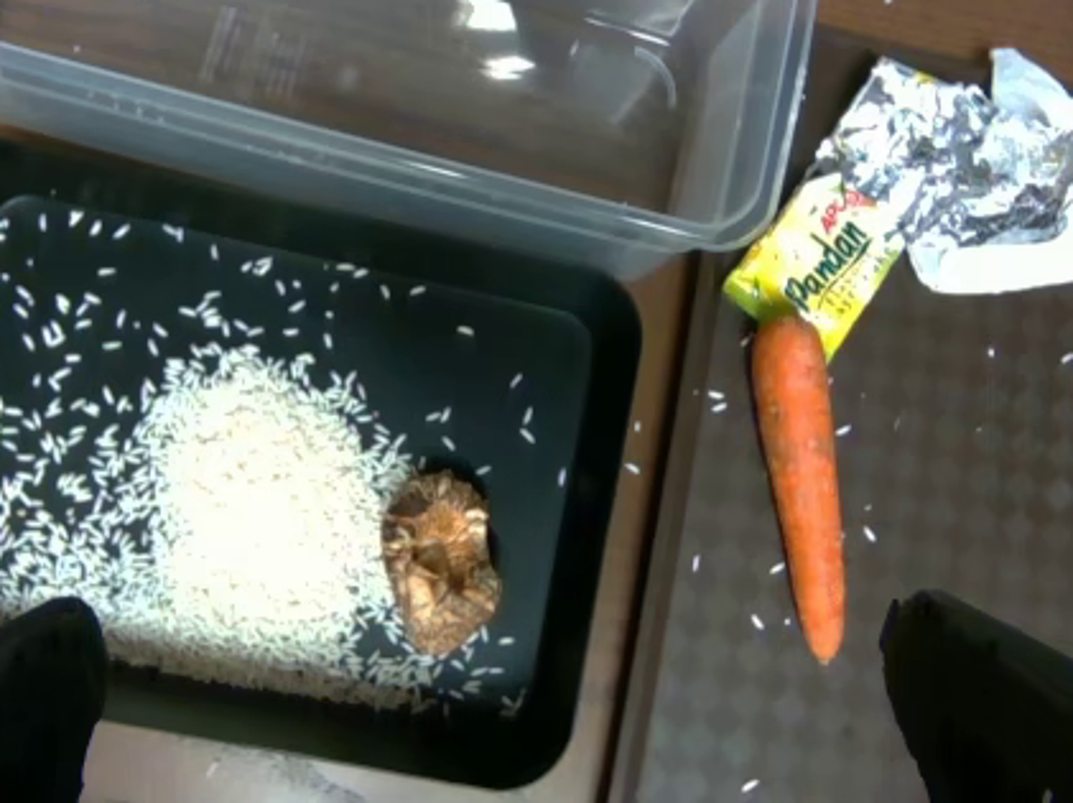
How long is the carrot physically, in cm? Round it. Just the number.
13
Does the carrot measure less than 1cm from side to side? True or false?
False
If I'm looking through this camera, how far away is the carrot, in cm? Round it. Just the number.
32
